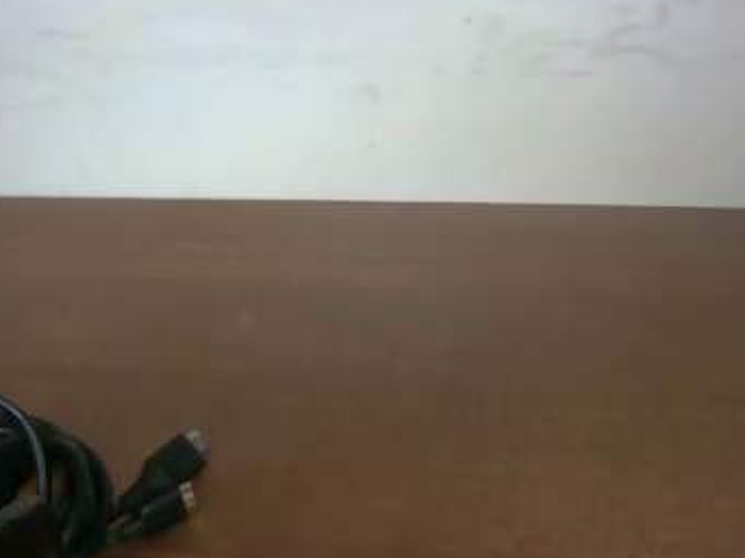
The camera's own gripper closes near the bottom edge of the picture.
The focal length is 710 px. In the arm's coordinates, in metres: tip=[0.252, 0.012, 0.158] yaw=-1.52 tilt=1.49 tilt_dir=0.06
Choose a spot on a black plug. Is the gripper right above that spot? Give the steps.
Black plug: at (174, 465)
Where the gripper would land: below the image
Offset right in the image ≈ -0.117 m
Offset up in the image ≈ 0.181 m
Image right, in the arm's axes = (cos(yaw), sin(yaw)) = (cos(-1.52), sin(-1.52)) = (0.051, -0.999)
Image up, in the arm's axes = (-sin(yaw), cos(yaw)) = (0.999, 0.051)
Move = offset right × image right + offset up × image up = -0.117 × (0.051, -0.999) + 0.181 × (0.999, 0.051) = (0.175, 0.126) m
Target = tip + move = (0.252, 0.012) + (0.175, 0.126) = (0.427, 0.138) m
Distance to move = √(0.175² + 0.126²) = 0.216 m
Lined up (within 0.02 m)? 0.216 ≥ 0.02, so no
